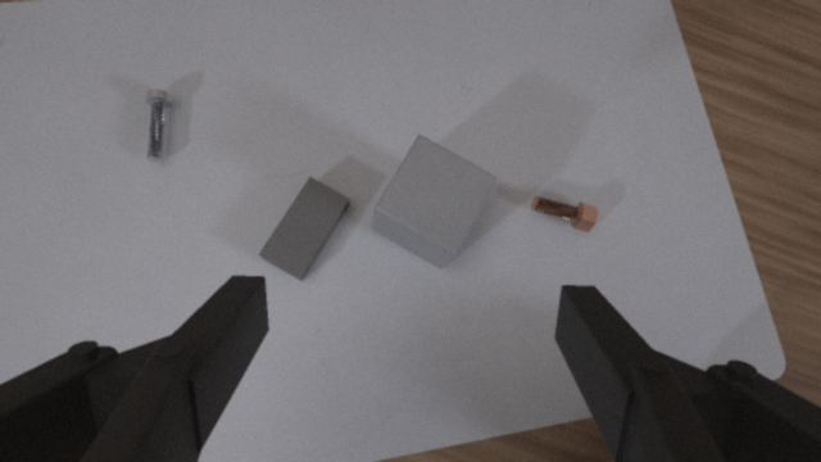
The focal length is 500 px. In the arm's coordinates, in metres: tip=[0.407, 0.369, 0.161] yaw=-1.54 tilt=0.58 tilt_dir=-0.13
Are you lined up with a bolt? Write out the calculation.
Bolt: pixel (568, 212)
Going straight down, the gripper lands at: (385, 329)
Offset right in the picture ≈ 0.086 m
Offset up in the picture ≈ 0.058 m
Picture right, in the arm's axes = (cos(yaw), sin(yaw)) = (cos(-1.54), sin(-1.54)) = (0.031, -1.000)
Picture up, in the arm's axes = (-sin(yaw), cos(yaw)) = (1.000, 0.031)
Move = offset right × picture right + offset up × picture up = 0.086 × (0.031, -1.000) + 0.058 × (1.000, 0.031) = (0.061, -0.084) m
Target = tip + move = (0.407, 0.369) + (0.061, -0.084) = (0.468, 0.285) m
Length of the move = √(0.061² + (-0.084)²) = 0.104 m
Lined up (within 0.02 m)? 0.104 ≥ 0.02, so no
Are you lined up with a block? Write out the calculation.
Block: pixel (431, 202)
Going straight down, the gripper lands at: (385, 329)
Offset right in the picture ≈ 0.015 m
Offset up in the picture ≈ 0.050 m
Picture right, in the arm's axes = (cos(yaw), sin(yaw)) = (cos(-1.54), sin(-1.54)) = (0.031, -1.000)
Picture up, in the arm's axes = (-sin(yaw), cos(yaw)) = (1.000, 0.031)
Move = offset right × picture right + offset up × picture up = 0.015 × (0.031, -1.000) + 0.050 × (1.000, 0.031) = (0.050, -0.013) m
Target = tip + move = (0.407, 0.369) + (0.050, -0.013) = (0.457, 0.356) m
Length of the move = √(0.050² + (-0.013)²) = 0.052 m
Lined up (within 0.02 m)? 0.052 ≥ 0.02, so no
